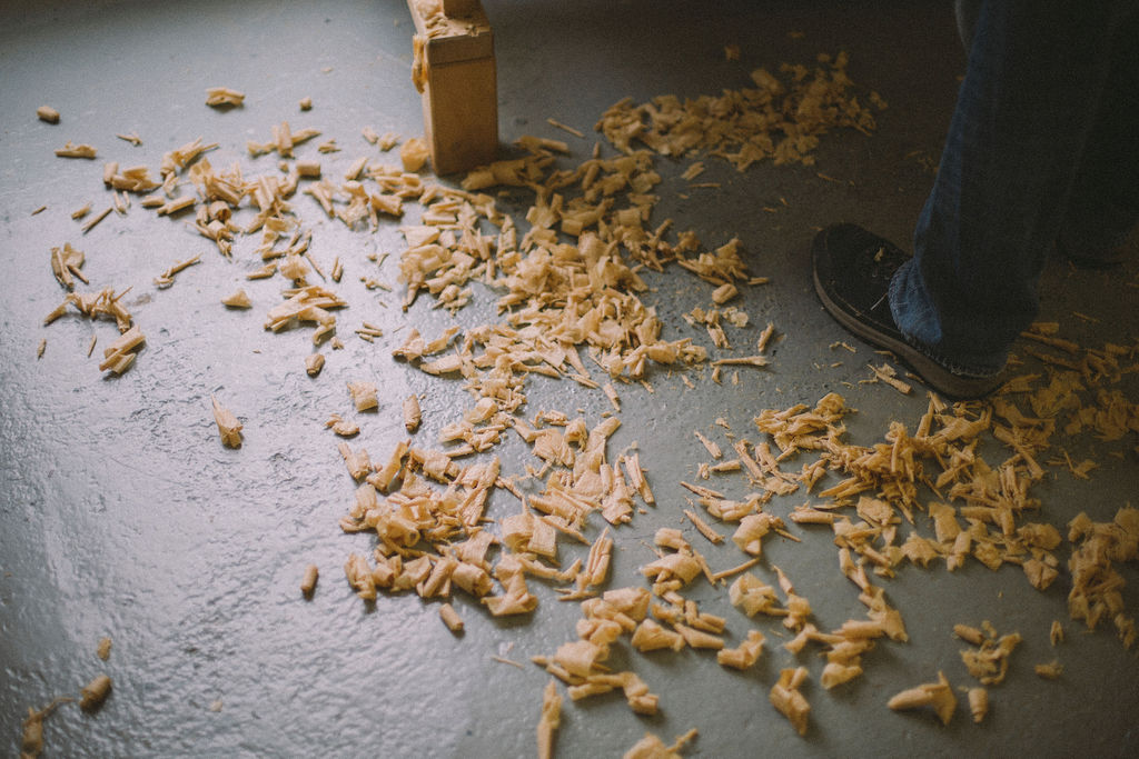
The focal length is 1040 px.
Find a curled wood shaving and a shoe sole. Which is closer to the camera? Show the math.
Curled wood shaving: at (928, 699), depth ≈ 100.8 cm
Shoe sole: at (910, 353), depth ≈ 126.9 cm
Compare the depths: 100.8 < 126.9
Closer to the camera: curled wood shaving
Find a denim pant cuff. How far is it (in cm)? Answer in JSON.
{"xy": [930, 328], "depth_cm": 120.8}
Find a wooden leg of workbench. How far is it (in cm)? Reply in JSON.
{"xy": [462, 113], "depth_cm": 143.5}
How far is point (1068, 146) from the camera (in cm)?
102.5
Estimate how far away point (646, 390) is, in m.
1.243
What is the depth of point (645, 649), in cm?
103.4
